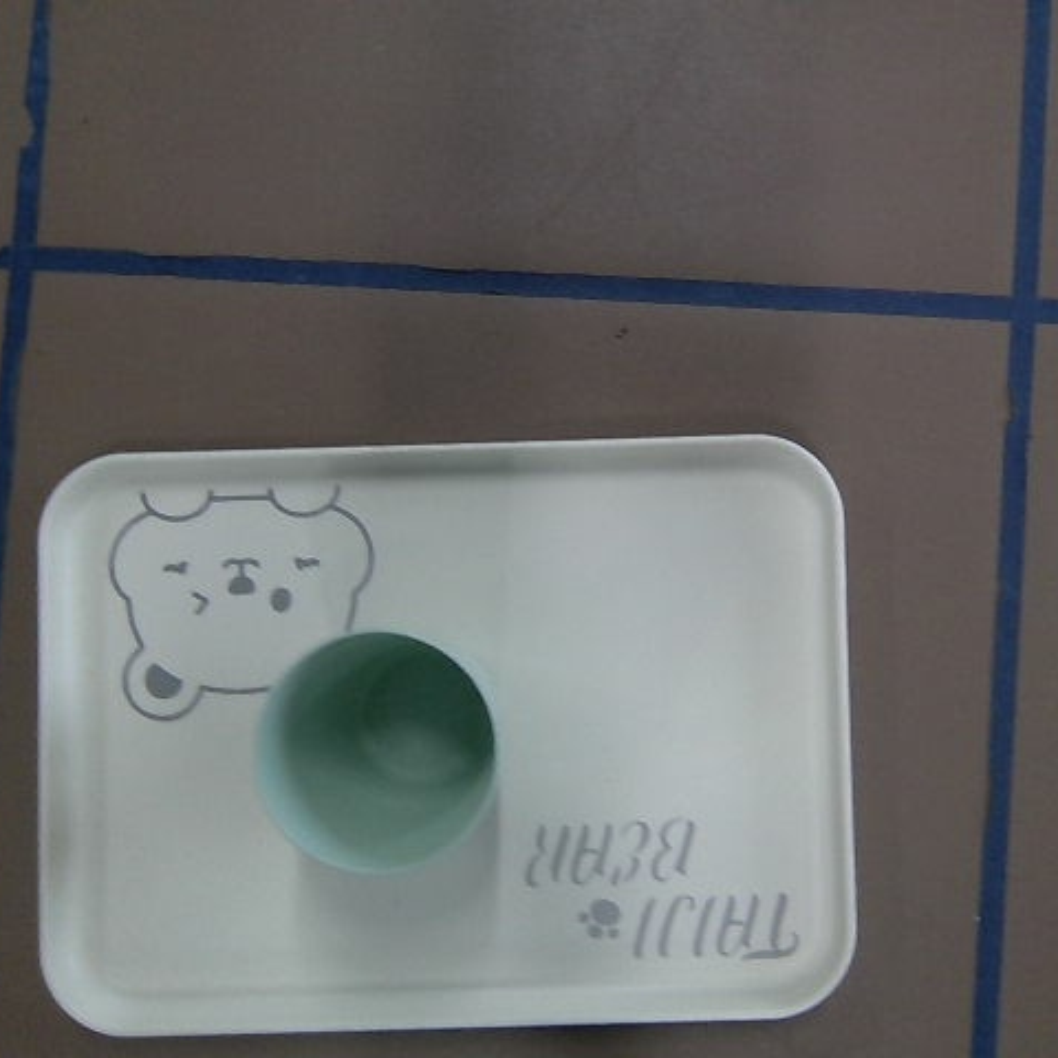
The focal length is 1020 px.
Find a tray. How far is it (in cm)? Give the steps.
Location: (638, 596)
Edges: (41, 748), (847, 724)
Apparent size = sqrt((847 - 41)^2 + (748 - 724)^2) = 806 px
Real size ≈ 31.1 cm
Distance = focal length * real size / apparent size = 1020 * 31.1 / 806 = 39.4 cm
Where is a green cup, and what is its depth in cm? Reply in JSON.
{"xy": [373, 728], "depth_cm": 39.6}
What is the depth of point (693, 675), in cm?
39.8
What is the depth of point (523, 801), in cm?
39.6
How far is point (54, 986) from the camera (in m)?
0.387
